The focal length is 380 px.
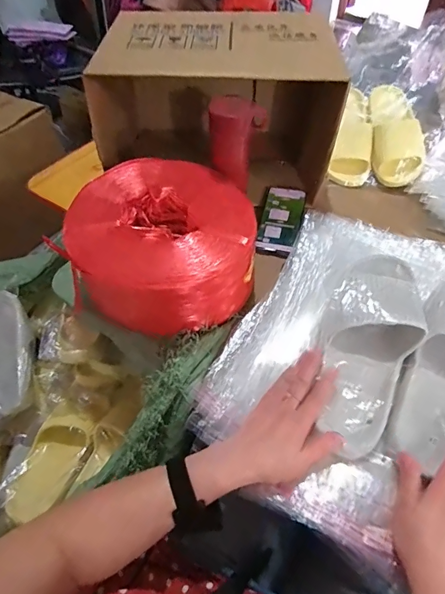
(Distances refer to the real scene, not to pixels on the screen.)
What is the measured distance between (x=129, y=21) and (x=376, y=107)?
1.693 feet

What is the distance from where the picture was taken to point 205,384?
0.51m

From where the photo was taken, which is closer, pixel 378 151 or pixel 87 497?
pixel 87 497

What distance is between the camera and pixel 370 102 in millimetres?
833

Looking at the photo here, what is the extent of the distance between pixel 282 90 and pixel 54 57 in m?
1.52

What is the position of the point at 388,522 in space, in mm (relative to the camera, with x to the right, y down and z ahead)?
(181, 245, 410)

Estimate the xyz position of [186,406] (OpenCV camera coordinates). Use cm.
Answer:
(-5.0, 15.2, 52.6)

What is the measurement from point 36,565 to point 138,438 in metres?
0.19

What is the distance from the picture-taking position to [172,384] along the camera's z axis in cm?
51.6

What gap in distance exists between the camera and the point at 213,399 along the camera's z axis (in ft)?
1.63

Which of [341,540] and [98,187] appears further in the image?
[98,187]

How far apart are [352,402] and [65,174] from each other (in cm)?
81.3

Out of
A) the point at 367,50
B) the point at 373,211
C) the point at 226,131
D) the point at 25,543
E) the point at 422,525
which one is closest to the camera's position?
the point at 25,543

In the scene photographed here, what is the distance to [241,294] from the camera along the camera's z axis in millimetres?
578

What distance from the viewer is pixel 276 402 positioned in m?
0.47

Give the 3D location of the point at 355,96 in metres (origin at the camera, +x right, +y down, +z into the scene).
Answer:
(0.301, -0.455, 0.856)

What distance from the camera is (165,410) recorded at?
0.52 meters

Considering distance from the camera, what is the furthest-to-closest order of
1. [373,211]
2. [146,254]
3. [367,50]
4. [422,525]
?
[367,50]
[373,211]
[146,254]
[422,525]

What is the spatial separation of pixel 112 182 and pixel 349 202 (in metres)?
0.47

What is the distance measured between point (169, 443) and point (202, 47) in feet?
2.08

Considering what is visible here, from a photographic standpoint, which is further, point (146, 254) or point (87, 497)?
point (146, 254)

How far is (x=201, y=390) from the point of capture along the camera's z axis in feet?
1.65

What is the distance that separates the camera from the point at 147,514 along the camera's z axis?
0.39m
